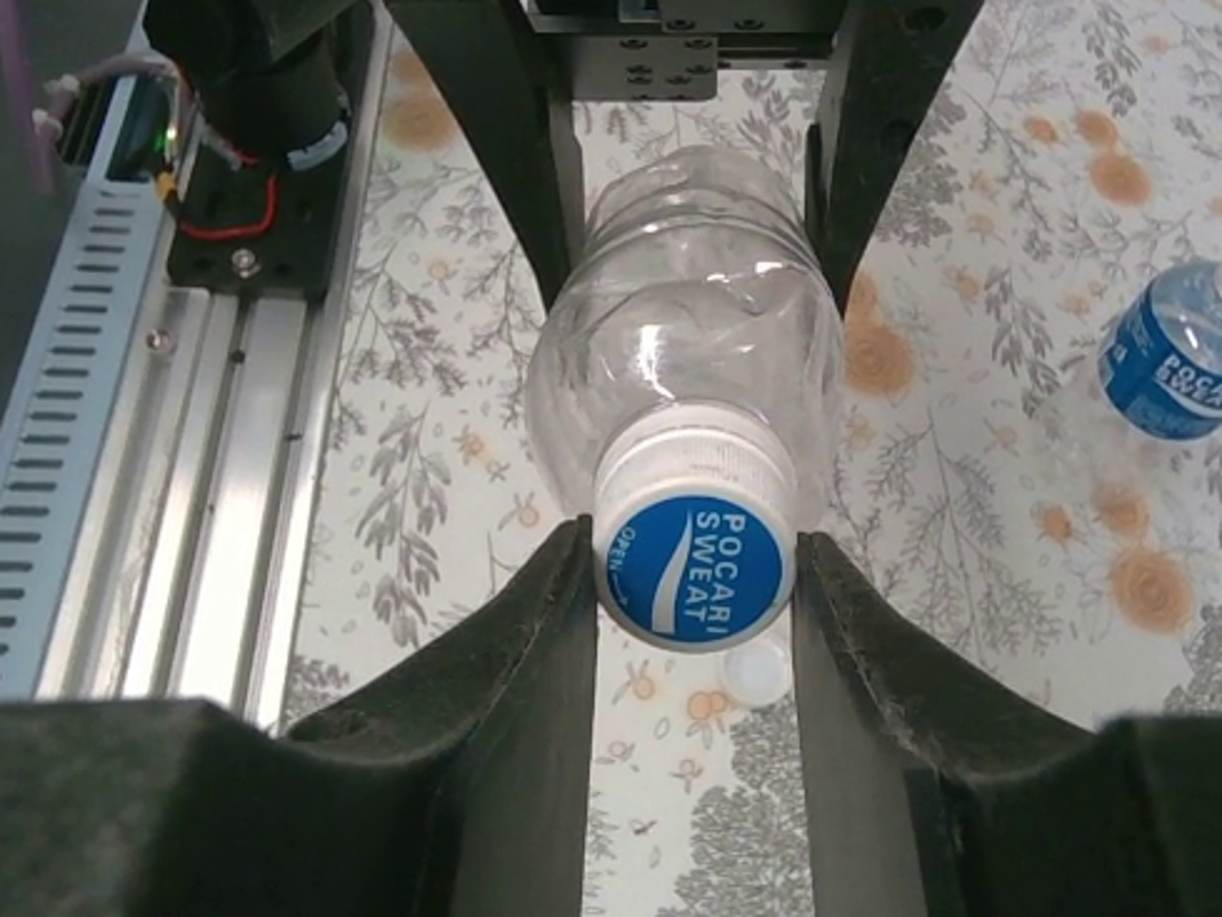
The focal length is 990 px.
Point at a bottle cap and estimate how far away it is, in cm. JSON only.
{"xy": [693, 518], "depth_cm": 13.4}
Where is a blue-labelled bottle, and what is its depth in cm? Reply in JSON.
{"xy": [1193, 353], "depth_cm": 37.9}
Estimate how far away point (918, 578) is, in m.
0.45
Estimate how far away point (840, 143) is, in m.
0.21
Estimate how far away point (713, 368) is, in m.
0.17
